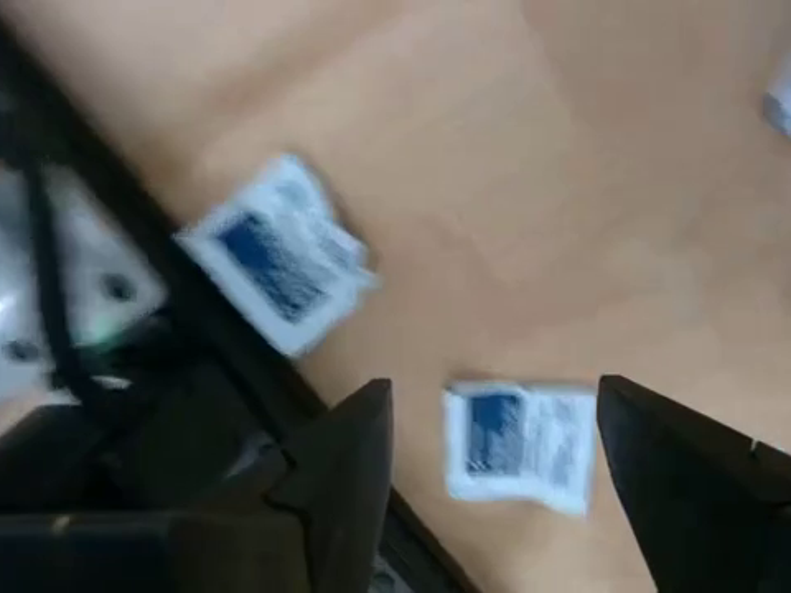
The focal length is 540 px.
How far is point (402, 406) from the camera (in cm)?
18.2
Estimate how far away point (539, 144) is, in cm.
13.1
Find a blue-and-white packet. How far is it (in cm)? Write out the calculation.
Pixel: (521, 427)
Endpoints: (447, 442), (593, 451)
Apparent size = √((593 - 447)² + (451 - 442)²) = 146 px
Real size ≈ 4.9 cm
Depth = focal length · real size / apparent size = 540 · 4.9 / 146 = 18.1 cm
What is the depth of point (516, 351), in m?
0.16
